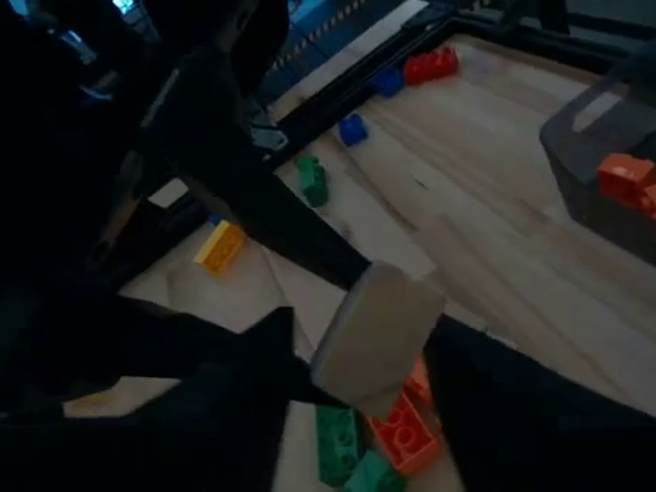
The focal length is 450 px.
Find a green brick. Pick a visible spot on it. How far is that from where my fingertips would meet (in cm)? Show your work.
Where the fingertips would meet: at (364, 323), depth ≈ 10.9 cm
Green brick: at (339, 425), depth ≈ 32.8 cm
Ahead = object depth - fingertip depth = 32.8 - 10.9 = 21.9 cm
Right of the fingertips ≈ 0.3 cm
Down from the fingertips ≈ 11.3 cm
Straight-line distance = √(ahead² + right² + down²) = √(21.9² + 0.3² + 11.3²) = 24.6 cm
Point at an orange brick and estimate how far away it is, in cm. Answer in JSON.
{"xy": [625, 172], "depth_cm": 31.9}
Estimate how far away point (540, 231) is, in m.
0.368
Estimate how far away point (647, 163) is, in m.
0.317
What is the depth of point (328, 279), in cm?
11.7
